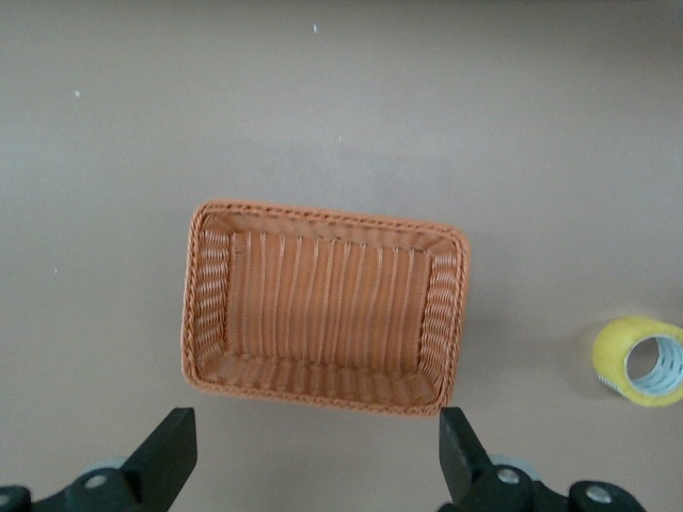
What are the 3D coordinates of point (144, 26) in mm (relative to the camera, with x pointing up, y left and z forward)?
(315, 269, 550)

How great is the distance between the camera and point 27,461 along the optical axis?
0.612 meters

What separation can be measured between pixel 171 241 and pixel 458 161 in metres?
0.409

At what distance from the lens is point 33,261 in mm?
581

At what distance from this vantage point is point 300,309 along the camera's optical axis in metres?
0.575

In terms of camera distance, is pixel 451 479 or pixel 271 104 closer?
pixel 451 479

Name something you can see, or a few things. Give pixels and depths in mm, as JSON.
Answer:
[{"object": "brown basket", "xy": [326, 228], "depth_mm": 523}, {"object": "tape", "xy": [640, 362], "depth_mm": 575}]

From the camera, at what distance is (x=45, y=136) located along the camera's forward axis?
56.5 cm

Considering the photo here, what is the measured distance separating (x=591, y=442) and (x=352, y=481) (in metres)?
0.349

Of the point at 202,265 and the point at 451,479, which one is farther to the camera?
the point at 202,265

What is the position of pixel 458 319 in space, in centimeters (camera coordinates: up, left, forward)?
(-7.1, -13.6, 49.6)

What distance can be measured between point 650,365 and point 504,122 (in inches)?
15.61

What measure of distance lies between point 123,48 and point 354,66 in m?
0.314

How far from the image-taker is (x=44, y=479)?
0.614 meters

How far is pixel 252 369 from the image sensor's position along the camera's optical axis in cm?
54.6

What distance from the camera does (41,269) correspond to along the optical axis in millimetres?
582

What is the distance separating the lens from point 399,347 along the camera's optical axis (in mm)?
577

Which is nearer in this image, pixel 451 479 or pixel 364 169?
pixel 451 479
